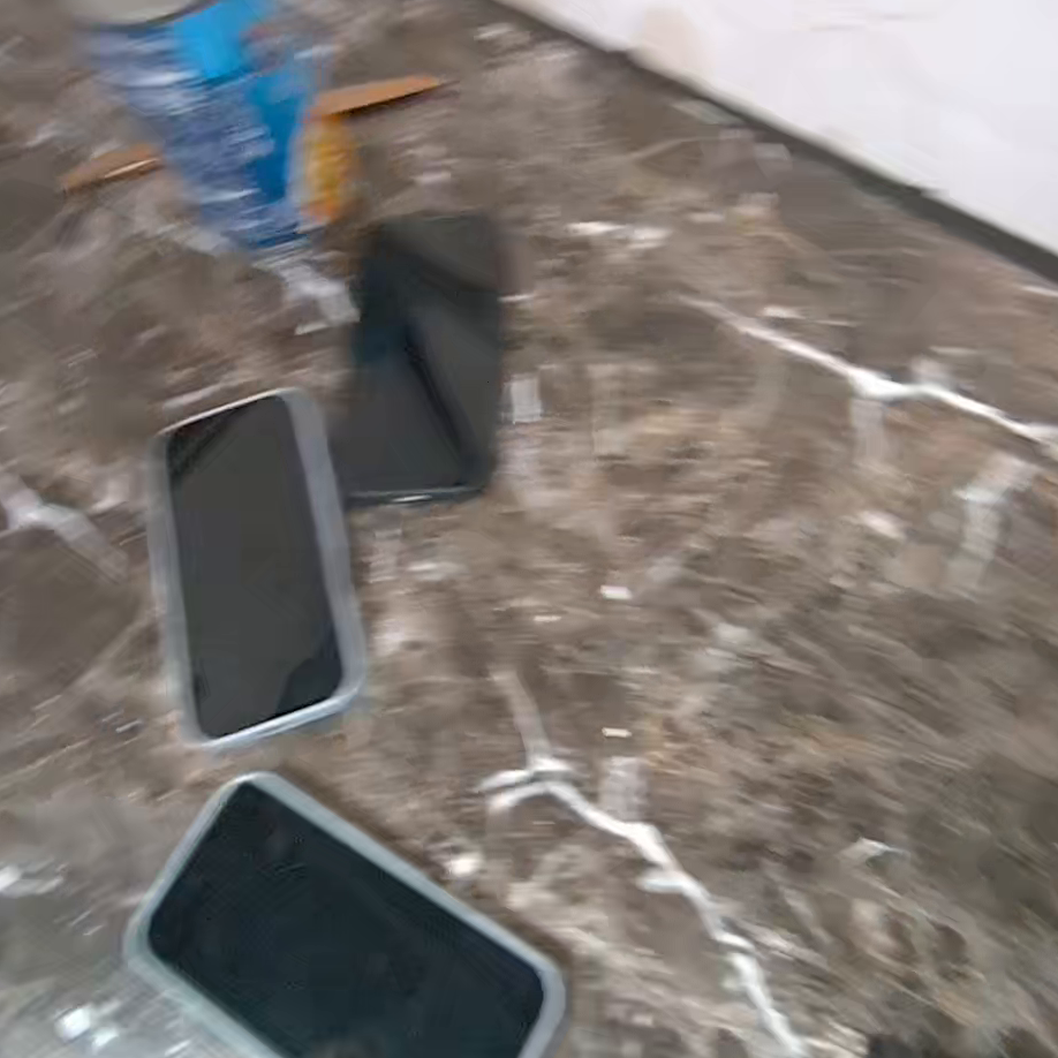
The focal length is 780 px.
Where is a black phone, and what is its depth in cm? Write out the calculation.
Location: (418, 435)
Edges: (352, 358), (501, 358)
Apparent size = 501 - 352 = 149 px
Real size ≈ 7.3 cm
Distance from the camera = focal length * real size / apparent size = 780 * 7.3 / 149 = 38.2 cm
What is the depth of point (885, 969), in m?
0.269
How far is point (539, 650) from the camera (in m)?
0.318
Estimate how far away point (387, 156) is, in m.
0.423
